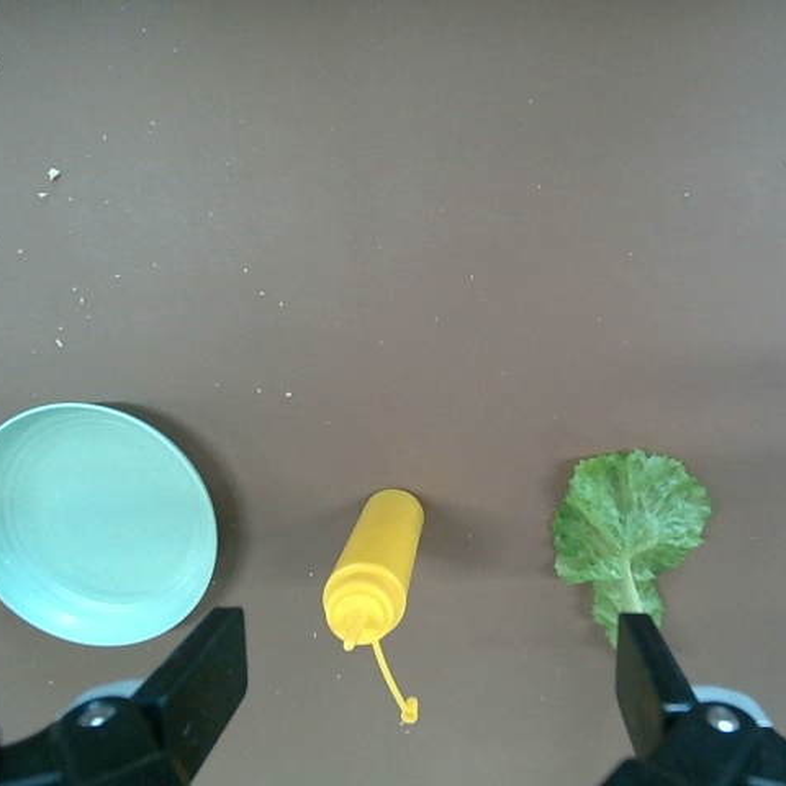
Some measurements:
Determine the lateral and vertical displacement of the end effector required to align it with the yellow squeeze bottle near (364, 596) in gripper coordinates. left by 0.050 m / down by 0.071 m
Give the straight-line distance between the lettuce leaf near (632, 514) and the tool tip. 0.328 m
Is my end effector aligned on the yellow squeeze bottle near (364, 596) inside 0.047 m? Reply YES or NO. NO
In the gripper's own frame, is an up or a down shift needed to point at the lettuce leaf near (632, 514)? down
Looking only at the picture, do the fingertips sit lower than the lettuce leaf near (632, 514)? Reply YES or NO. YES
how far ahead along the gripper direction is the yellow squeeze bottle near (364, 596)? 0.176 m
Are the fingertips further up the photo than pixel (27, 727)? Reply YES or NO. YES
